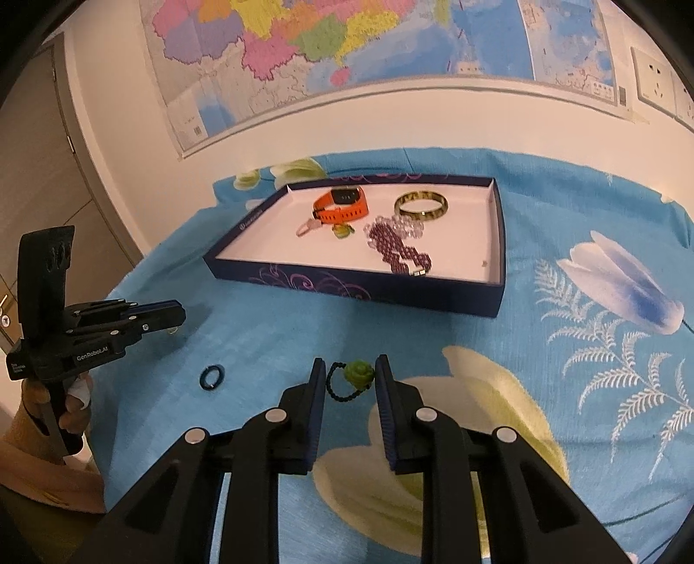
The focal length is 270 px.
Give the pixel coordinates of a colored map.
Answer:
(325, 57)

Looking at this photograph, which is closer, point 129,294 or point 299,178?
point 129,294

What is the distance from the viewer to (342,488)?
113 millimetres

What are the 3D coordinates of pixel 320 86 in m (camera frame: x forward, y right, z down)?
(0.318, -0.044, -0.335)

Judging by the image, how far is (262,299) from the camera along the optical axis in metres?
0.24

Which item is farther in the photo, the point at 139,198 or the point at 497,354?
the point at 139,198

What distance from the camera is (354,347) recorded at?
17.7 cm

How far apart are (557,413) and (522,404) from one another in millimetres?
24

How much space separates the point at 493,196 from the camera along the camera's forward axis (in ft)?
0.81

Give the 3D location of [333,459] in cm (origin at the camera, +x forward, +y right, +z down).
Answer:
(12.6, -0.8, 8.7)

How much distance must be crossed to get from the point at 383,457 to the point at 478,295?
11.1 cm

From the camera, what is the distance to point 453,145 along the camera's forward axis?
1.029 feet

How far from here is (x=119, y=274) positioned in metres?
0.96

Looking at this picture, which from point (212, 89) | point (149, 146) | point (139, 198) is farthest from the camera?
point (139, 198)

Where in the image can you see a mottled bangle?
[421,206]

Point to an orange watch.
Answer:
[343, 204]

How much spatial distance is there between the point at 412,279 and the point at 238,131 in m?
0.50

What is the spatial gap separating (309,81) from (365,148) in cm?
15.2

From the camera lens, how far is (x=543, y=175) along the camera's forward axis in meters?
0.26

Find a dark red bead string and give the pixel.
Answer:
(397, 252)

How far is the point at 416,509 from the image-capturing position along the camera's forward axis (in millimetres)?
96
